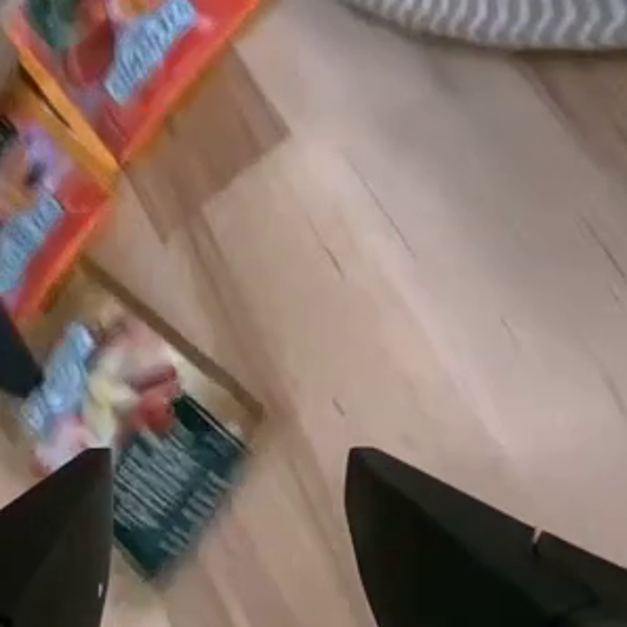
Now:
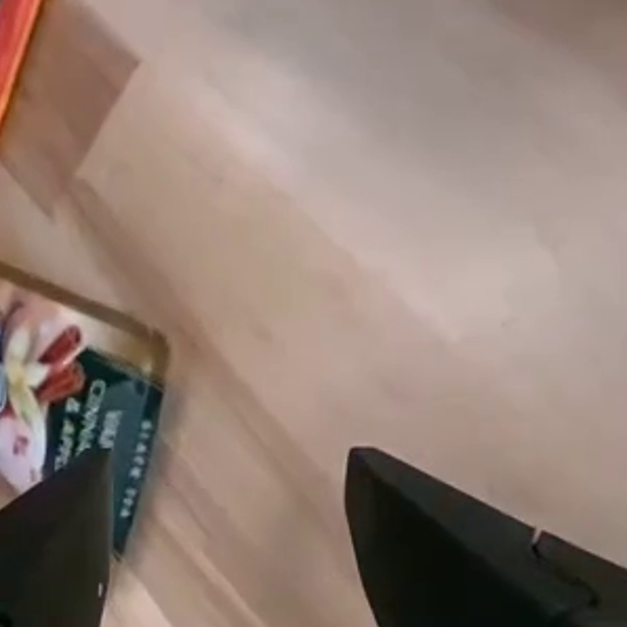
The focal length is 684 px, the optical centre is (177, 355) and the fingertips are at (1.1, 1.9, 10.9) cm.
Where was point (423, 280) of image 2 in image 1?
[497, 401]
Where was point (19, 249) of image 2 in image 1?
[131, 268]
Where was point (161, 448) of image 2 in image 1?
[223, 502]
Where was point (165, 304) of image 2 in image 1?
[258, 361]
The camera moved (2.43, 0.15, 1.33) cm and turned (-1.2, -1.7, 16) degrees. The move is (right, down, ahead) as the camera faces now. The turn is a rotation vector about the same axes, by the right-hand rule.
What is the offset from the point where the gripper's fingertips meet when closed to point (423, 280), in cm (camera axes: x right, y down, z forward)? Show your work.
Same point in image 1: (497, 401)
Lens distortion: small
With the camera's turn undone = (497, 401) rotated by (1.2, 1.7, -16) degrees = (520, 293)
Shift in x = 520 - 423 = 97 px
Pixels from centre = 520 - 177 = 343 px
Depth = (focal length * move right - pixels from centre * move ahead) / shift = (684 * 2.43 - 343 * 1.33) / 97 = (1662.12 - 456.19) / 97 = 1205.93 / 97 = 12.4 cm
Right of the camera = (x - centre x) * depth / focal length = (423 - 177) * 12.4 / 684 = 4.5 cm
Down from the camera = (y - centre y) * depth / focal length = (280 - 355) * 12.4 / 684 = -1.4 cm
Offset = (right, down, depth) - fingertips = (4.5, -1.4, 12.4) - (1.1, 1.9, 10.9) = (3.4, -3.3, 1.5) cm
Between the fingers? no
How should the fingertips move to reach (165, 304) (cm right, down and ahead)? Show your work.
Same point in image 1: (258, 361)
Lens distortion: small
With the camera's turn undone = (258, 361) rotated by (1.2, 1.7, -16) degrees = (275, 321)
Shift in x = 275 - 165 = 110 px
Pixels from centre = 275 - 177 = 98 px
Depth = (focal length * move right - pixels from centre * move ahead) / shift = (684 * 2.43 - 98 * 1.33) / 110 = (1662.12 - 130.34) / 110 = 1531.78 / 110 = 13.9 cm
Right of the camera = (x - centre x) * depth / focal length = (165 - 177) * 13.9 / 684 = -0.2 cm
Down from the camera = (y - centre y) * depth / focal length = (304 - 355) * 13.9 / 684 = -1.0 cm
Offset = (right, down, depth) - fingertips = (-0.2, -1.0, 13.9) - (1.1, 1.9, 10.9) = (-1.3, -2.9, 3.0) cm
Between the fingers? no
